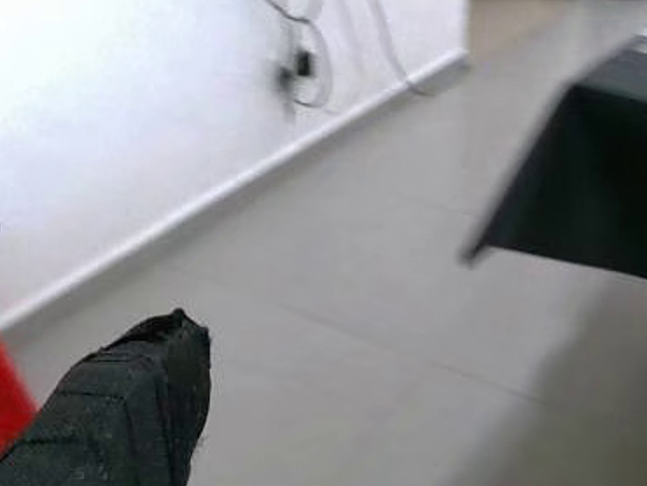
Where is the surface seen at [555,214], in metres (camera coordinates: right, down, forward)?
(0.139, -0.017, 0.417)

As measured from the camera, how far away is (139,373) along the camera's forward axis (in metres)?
0.083

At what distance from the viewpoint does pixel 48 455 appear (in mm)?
69

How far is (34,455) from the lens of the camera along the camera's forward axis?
0.227ft

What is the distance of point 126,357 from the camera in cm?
8.8

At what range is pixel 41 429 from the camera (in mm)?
74

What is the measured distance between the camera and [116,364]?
3.38 inches

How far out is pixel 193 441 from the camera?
0.098m

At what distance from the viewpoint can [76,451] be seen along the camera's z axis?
2.73 inches

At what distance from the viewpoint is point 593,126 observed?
0.400 meters

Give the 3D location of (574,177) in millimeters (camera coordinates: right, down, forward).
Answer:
(148, -39, 408)
